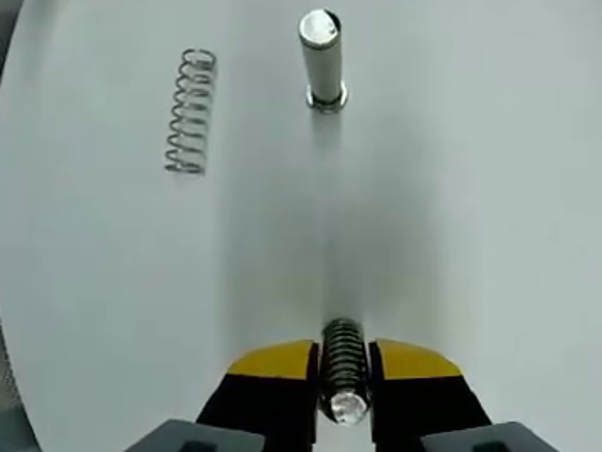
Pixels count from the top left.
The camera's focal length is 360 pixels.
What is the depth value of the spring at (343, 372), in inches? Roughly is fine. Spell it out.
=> four inches
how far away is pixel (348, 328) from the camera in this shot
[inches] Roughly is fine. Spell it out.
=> five inches
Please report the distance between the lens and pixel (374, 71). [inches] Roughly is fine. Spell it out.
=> five inches
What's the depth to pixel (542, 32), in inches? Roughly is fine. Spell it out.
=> five inches
